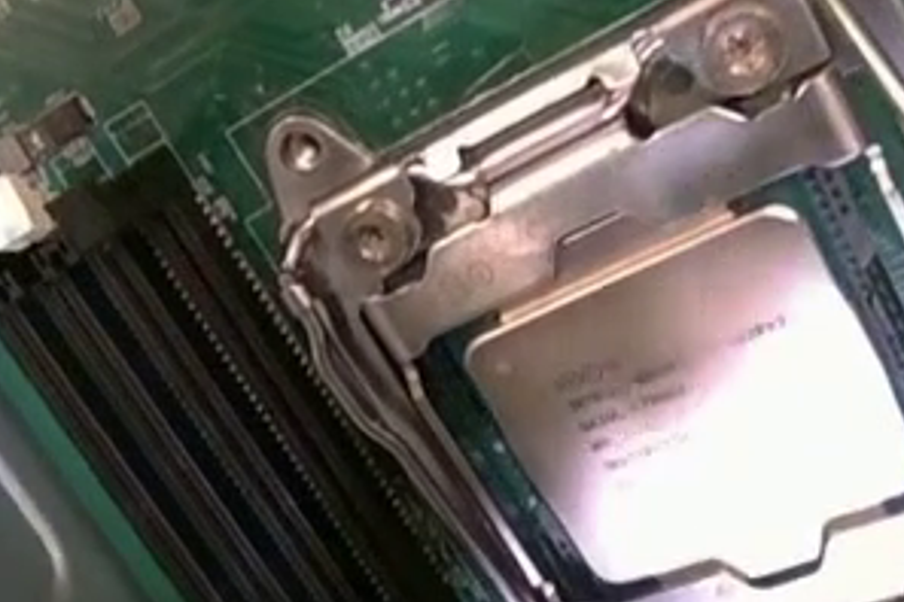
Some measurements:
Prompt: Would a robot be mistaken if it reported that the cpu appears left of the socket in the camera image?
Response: yes

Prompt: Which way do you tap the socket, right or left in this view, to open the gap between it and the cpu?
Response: left

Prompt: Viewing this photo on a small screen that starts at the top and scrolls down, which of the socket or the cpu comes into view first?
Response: the socket

